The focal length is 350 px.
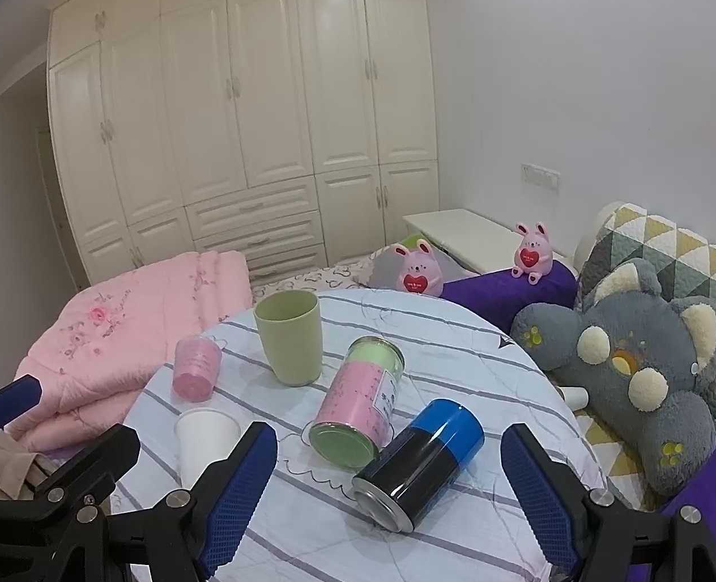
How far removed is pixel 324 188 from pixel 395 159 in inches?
18.75

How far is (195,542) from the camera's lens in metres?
0.059

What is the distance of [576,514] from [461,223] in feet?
5.816

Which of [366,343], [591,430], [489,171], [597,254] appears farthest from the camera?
[489,171]

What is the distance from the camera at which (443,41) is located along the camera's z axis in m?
1.651

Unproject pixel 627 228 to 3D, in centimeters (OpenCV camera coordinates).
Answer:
(74.5, -20.5, 75.8)

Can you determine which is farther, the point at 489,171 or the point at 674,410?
the point at 489,171

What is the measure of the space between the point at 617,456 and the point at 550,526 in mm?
756

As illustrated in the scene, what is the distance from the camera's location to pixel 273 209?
2.025 metres

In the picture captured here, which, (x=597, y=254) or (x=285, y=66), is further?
(x=285, y=66)

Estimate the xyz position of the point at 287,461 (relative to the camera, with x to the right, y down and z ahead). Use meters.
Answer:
(-0.074, 0.168, 0.318)

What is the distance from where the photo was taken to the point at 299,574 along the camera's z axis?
0.208 meters

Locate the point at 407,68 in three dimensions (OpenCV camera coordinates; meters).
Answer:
(0.269, -1.396, 1.839)

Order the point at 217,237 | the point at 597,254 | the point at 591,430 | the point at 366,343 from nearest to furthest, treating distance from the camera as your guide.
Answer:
the point at 366,343, the point at 591,430, the point at 597,254, the point at 217,237

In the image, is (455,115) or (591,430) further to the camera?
(455,115)

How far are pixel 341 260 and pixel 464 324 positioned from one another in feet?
5.948

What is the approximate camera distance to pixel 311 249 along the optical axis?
7.170ft

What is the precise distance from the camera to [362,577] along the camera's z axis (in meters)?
0.202

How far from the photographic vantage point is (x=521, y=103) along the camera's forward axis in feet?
4.142

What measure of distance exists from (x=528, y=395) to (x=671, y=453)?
42.0 cm

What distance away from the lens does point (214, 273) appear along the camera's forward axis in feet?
4.615

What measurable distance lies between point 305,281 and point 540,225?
1135 mm

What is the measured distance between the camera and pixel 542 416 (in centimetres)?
32.0
